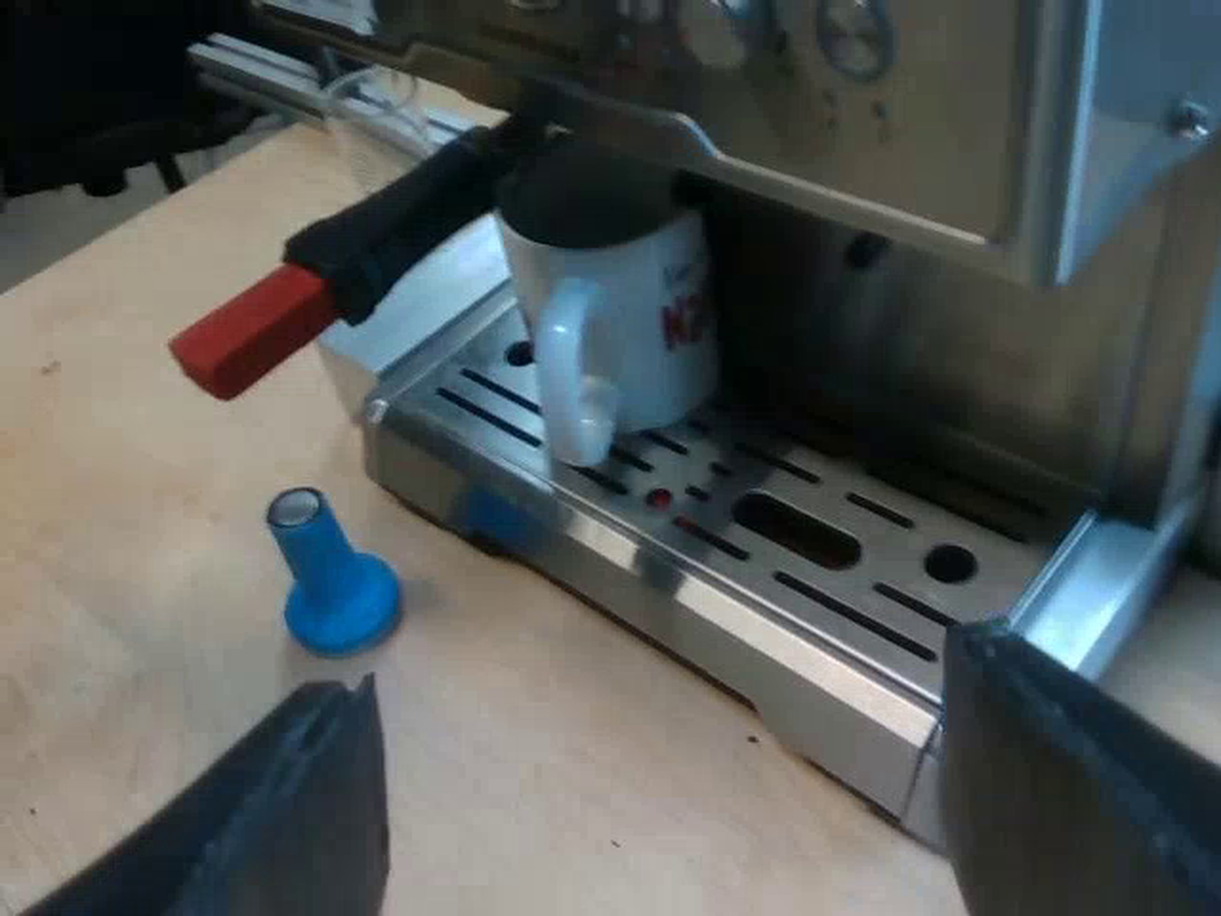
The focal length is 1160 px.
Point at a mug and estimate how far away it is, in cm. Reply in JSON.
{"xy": [611, 308], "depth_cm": 44.2}
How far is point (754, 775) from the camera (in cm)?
43.6
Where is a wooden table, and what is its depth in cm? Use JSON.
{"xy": [155, 575], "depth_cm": 55.0}
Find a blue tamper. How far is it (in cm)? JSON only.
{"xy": [334, 582], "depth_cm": 48.9}
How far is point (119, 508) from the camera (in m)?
0.586
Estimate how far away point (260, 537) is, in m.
0.559
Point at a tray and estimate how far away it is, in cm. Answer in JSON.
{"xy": [764, 611], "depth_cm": 41.8}
